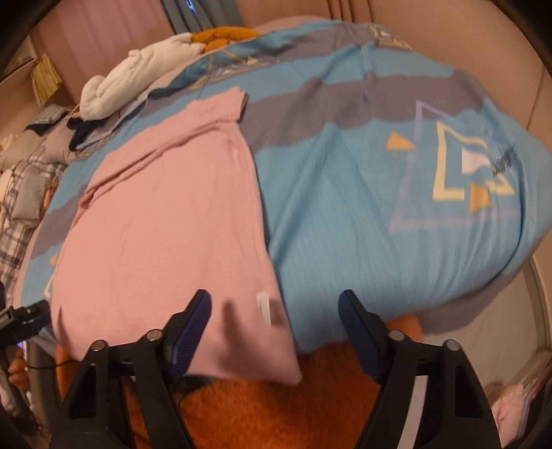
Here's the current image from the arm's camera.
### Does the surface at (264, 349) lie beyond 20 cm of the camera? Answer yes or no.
no

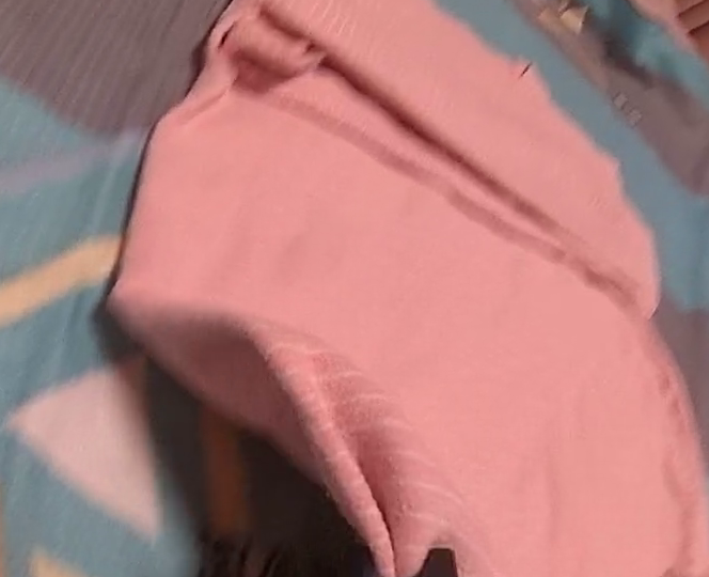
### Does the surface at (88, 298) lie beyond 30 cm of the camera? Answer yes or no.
no

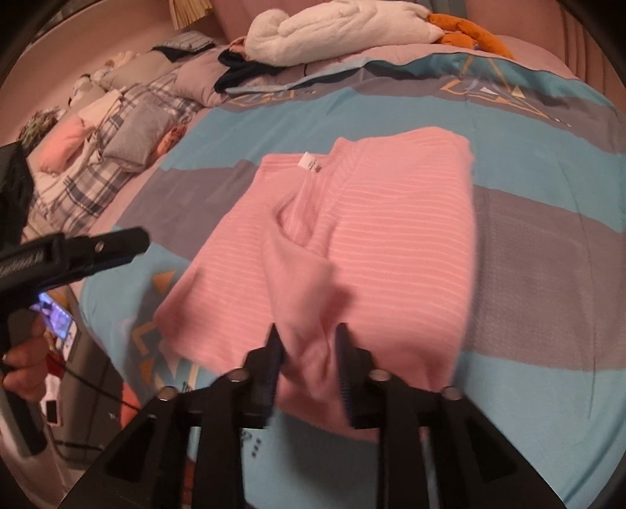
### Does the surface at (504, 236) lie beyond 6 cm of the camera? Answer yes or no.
yes

